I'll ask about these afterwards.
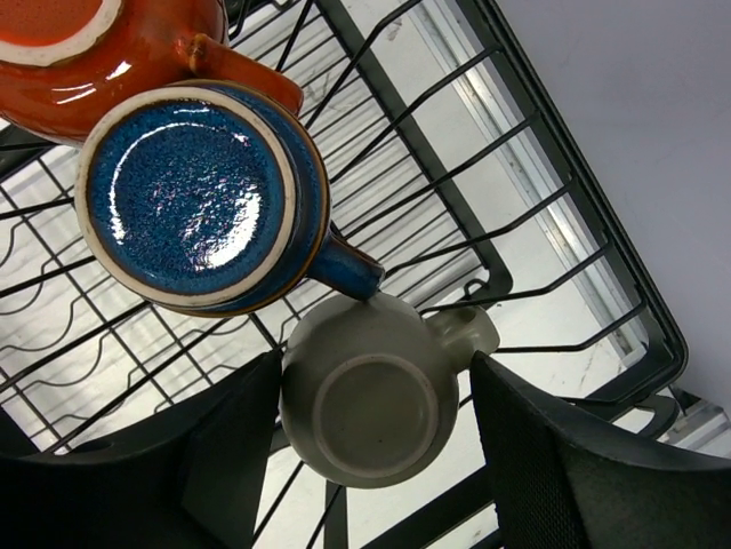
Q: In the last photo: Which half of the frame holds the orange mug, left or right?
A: Left
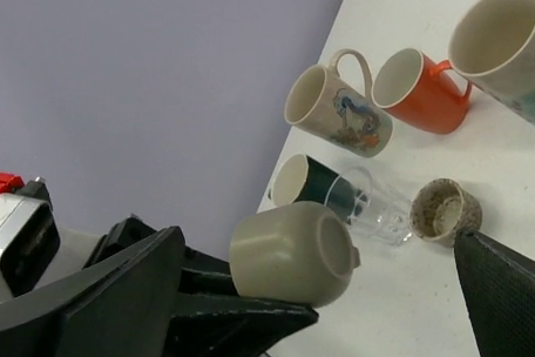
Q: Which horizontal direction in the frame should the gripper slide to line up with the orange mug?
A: Right
